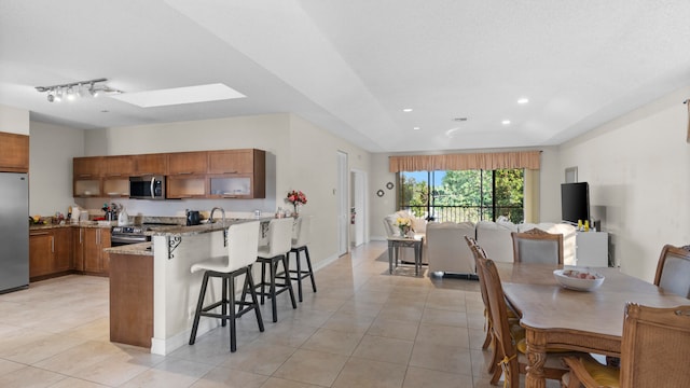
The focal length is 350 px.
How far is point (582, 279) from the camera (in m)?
2.20
